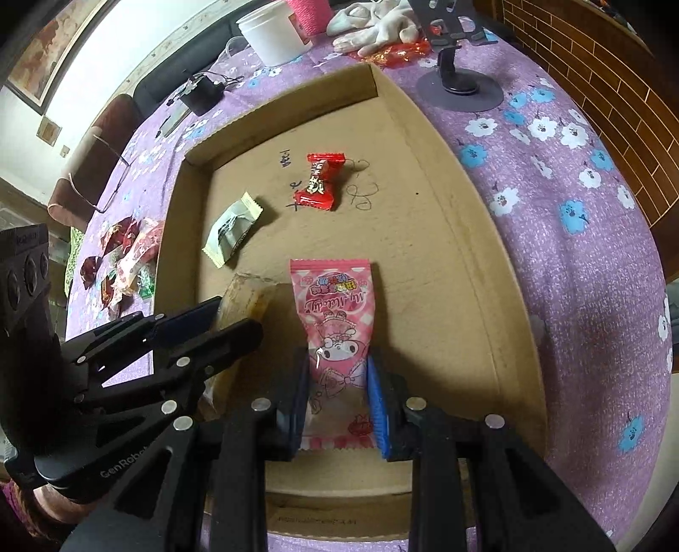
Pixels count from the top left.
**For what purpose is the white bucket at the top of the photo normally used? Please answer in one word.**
Storage

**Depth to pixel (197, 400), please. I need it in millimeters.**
92

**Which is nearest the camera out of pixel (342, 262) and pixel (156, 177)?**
pixel (342, 262)

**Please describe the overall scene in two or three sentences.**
A shallow cardboard box containing several wrapped items rests on a table covered with a purple floral cloth, and black gripper arms extend into the view from below. More wrapped items lie on the cloth to the left, while a white bucket, pale gloves and a black stand are near the far side. A framed picture hangs on the wall in the background.

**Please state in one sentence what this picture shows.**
The picture shows black gripper jaws with blue parts positioned around a wrapped item in a shallow cardboard box on a table.

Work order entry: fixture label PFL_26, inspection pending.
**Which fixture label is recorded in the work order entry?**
Fixture label PFL_26

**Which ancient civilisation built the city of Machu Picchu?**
Machu Picchu was built by the Inca civilisation.

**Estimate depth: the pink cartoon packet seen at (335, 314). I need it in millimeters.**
123

